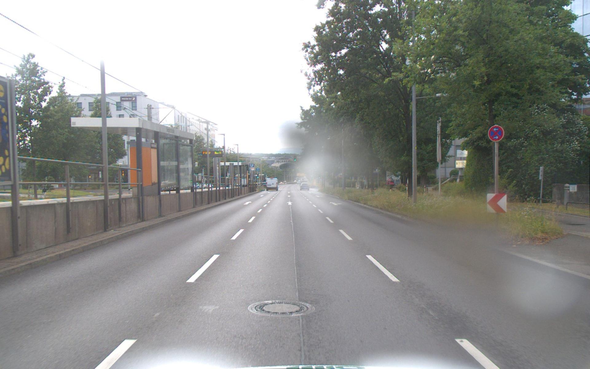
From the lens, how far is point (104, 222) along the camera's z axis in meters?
13.8

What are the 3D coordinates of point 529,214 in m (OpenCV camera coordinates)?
(7.00, 0.96, 15.14)

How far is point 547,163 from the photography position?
25.8m

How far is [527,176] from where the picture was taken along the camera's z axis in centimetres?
2686

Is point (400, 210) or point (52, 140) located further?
point (52, 140)

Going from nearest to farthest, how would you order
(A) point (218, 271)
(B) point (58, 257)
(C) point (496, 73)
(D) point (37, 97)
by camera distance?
(A) point (218, 271) → (B) point (58, 257) → (C) point (496, 73) → (D) point (37, 97)

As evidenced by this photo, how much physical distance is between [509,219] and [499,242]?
3.55 metres

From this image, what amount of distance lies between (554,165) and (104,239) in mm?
22744

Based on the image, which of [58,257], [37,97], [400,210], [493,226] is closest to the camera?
[58,257]

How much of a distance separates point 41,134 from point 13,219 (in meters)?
46.7

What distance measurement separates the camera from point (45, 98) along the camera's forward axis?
52.9m

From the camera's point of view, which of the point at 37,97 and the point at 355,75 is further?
the point at 37,97

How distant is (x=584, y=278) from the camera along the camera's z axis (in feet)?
26.8

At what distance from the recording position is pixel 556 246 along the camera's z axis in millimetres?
11952

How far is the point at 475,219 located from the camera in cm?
1451

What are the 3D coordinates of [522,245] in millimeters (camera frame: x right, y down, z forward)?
(5612, 1529, 12507)

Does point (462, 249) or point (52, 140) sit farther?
point (52, 140)

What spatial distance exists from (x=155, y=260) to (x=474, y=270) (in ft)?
20.1

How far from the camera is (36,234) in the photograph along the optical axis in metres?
10.2

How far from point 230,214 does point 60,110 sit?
3758 centimetres

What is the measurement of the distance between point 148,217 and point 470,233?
11257 millimetres

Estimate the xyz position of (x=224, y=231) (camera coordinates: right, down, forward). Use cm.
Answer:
(-244, 153, 1597)

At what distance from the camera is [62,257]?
32.5ft
